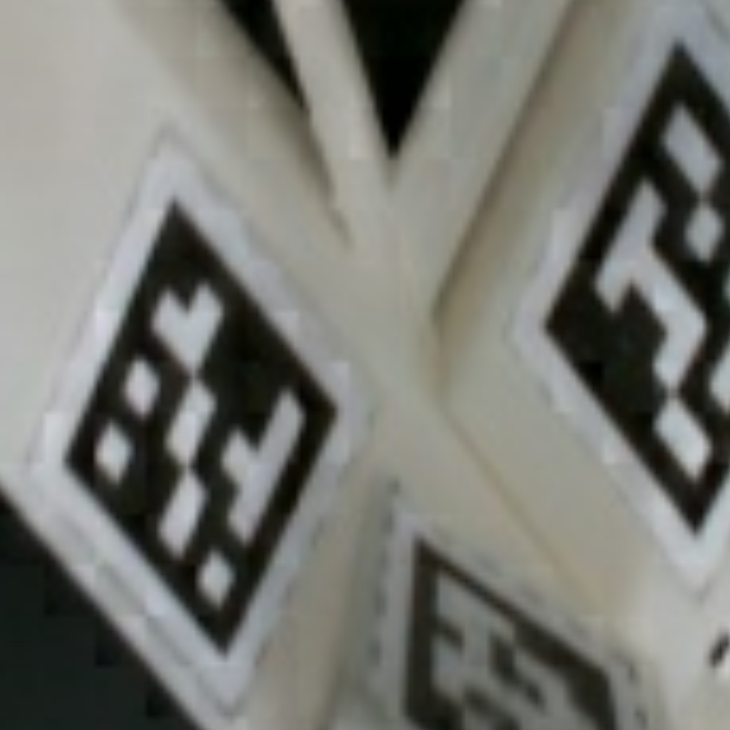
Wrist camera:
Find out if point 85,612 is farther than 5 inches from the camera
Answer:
Yep
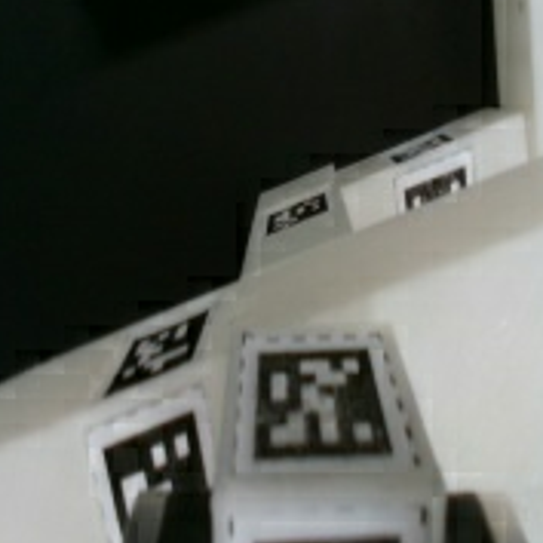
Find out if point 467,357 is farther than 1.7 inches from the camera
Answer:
Yep
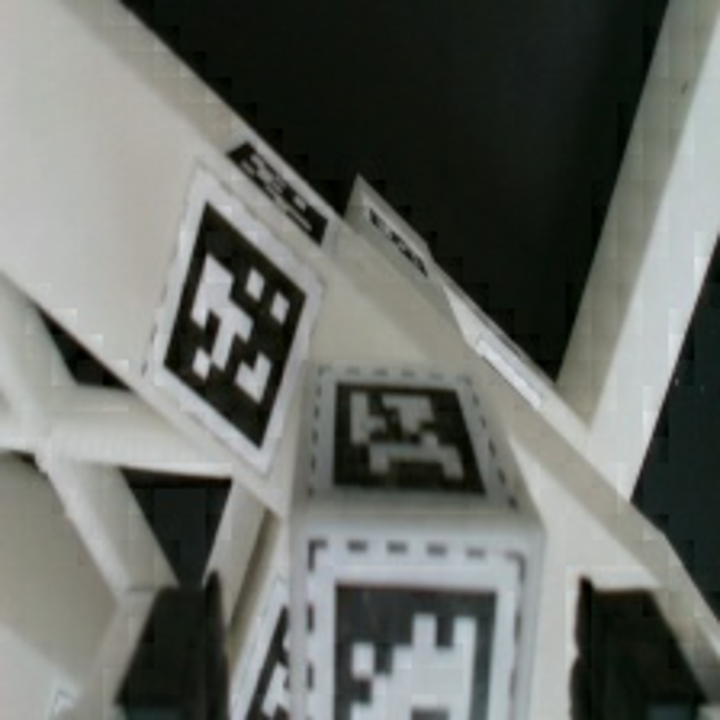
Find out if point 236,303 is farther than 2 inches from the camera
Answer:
Yep
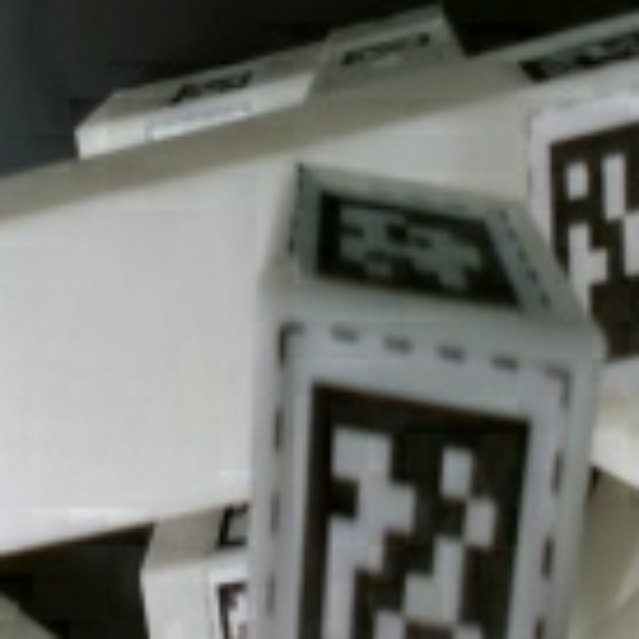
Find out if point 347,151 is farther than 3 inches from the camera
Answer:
Yep
